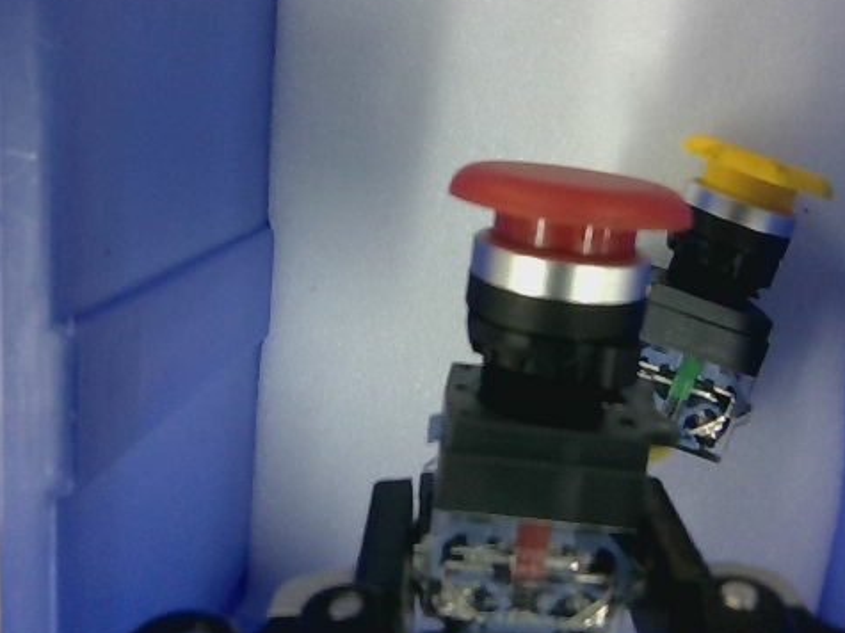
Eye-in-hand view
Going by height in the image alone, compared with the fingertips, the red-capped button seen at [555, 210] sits higher.
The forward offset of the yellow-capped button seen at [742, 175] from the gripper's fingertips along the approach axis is 5.2 cm.
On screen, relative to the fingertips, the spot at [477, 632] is lower.
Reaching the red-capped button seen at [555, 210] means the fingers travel 0.4 cm to the right, 6.4 cm up and 2.5 cm back.
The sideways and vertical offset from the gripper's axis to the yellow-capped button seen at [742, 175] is 5.9 cm to the right and 6.6 cm up.
